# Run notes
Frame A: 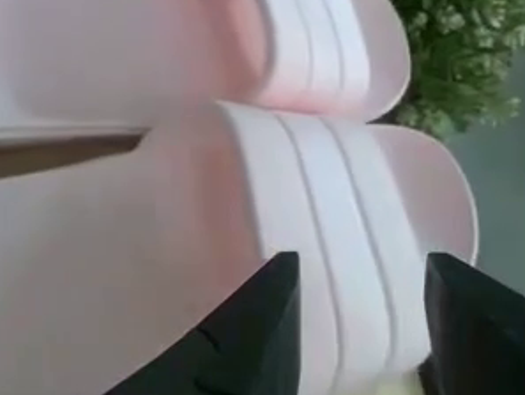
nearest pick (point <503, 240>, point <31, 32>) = point <31, 32>
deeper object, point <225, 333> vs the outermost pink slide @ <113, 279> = the outermost pink slide @ <113, 279>
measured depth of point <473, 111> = 13 inches
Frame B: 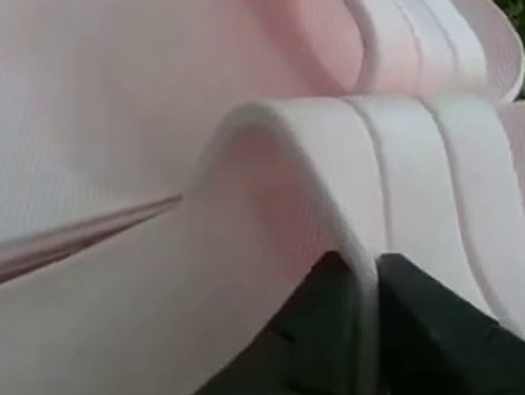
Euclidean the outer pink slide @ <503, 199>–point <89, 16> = 5 inches
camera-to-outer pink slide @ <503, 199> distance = 5 inches
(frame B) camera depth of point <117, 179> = 6 inches
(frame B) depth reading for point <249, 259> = 5 inches
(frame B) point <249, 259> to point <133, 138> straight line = 2 inches
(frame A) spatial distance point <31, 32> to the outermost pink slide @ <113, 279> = 4 inches
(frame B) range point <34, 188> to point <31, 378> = 2 inches
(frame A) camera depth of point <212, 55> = 10 inches
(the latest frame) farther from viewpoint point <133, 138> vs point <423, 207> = point <133, 138>
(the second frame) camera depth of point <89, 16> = 7 inches
